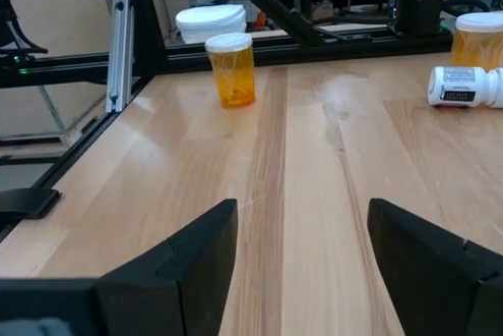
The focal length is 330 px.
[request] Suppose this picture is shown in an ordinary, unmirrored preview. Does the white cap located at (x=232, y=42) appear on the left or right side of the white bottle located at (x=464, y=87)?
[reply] left
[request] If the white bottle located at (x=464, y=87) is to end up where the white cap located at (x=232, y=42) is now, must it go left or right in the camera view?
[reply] left
